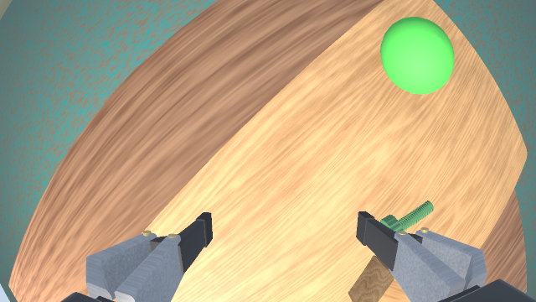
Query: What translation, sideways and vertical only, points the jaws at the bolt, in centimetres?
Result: right 10.9 cm; down 0.6 cm
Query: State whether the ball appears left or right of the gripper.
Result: right
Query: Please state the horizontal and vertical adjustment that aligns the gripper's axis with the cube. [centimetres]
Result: right 7.9 cm; down 5.9 cm
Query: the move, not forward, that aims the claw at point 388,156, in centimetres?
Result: right 9.4 cm; up 4.7 cm
